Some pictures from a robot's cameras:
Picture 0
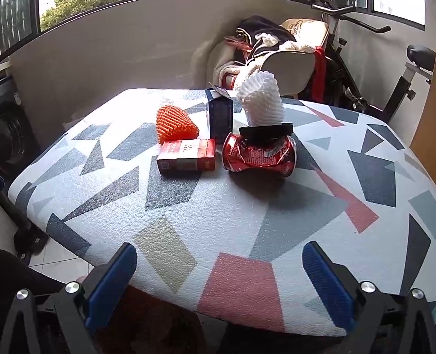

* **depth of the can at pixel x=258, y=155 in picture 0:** 28.3cm
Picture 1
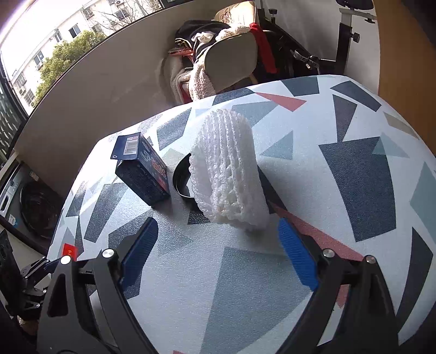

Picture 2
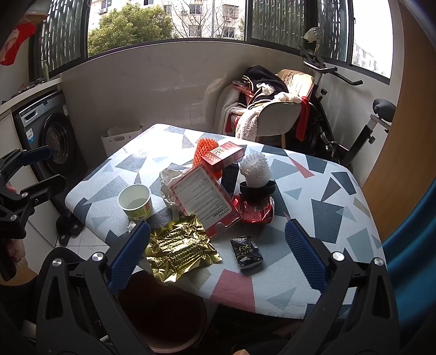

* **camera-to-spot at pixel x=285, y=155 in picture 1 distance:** 21.4cm
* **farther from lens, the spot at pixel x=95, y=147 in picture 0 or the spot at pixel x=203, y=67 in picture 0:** the spot at pixel x=203, y=67 in picture 0
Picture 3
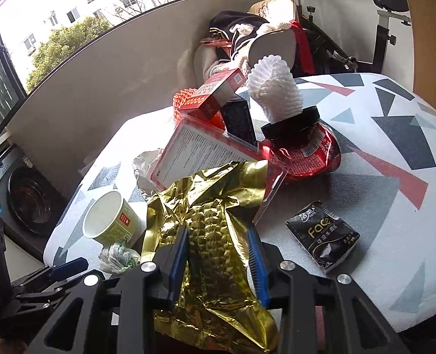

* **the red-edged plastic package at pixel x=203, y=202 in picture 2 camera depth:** 35.9cm
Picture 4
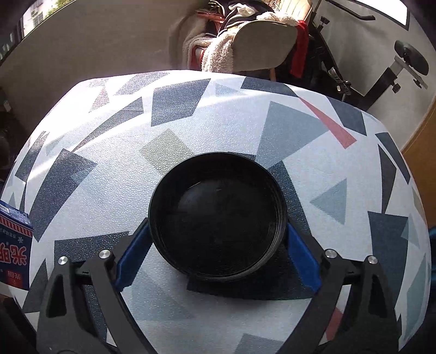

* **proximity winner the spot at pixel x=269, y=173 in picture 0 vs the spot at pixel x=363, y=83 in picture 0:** the spot at pixel x=269, y=173 in picture 0
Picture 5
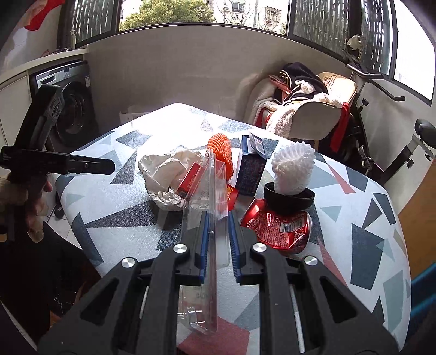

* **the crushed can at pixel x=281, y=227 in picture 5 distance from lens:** 22.1cm
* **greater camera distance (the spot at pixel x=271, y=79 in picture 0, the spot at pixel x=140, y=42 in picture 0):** the spot at pixel x=140, y=42 in picture 0
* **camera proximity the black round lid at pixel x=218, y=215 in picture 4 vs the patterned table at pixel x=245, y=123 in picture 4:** the black round lid
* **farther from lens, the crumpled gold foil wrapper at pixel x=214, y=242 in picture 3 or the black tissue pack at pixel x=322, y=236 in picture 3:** the black tissue pack
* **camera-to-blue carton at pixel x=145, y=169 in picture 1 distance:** 19.7cm
